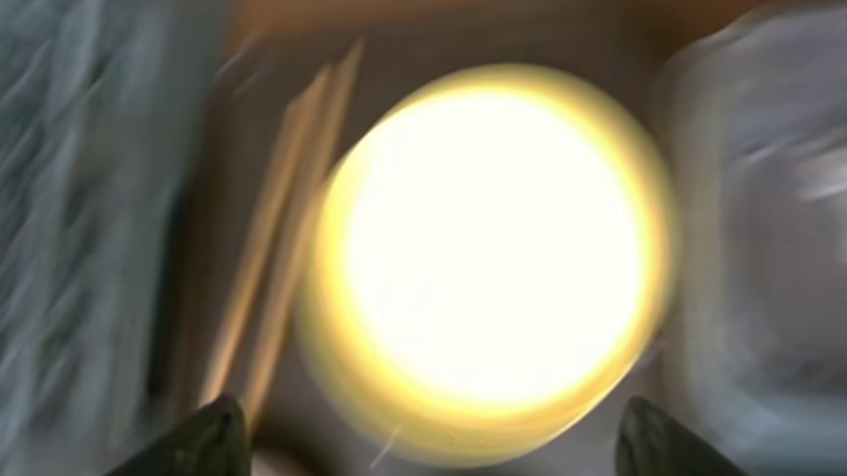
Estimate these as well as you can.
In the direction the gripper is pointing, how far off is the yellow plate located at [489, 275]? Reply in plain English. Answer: The yellow plate located at [489, 275] is 20.3 centimetres ahead.
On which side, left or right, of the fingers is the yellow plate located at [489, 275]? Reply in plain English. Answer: Going by the photo, right.
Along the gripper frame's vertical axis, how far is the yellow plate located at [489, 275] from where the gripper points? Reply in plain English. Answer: The gripper's vertical error to the yellow plate located at [489, 275], expressed in its own frame, is 8.0 centimetres down.
